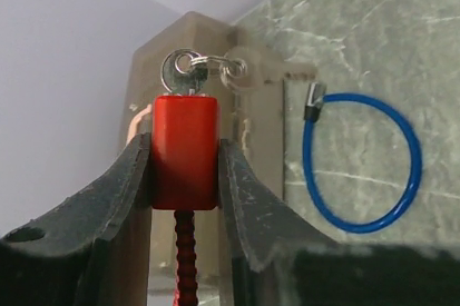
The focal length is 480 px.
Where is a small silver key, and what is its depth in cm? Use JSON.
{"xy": [184, 72], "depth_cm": 14.3}
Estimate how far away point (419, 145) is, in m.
0.603
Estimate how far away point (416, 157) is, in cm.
59.7
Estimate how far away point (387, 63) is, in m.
0.689
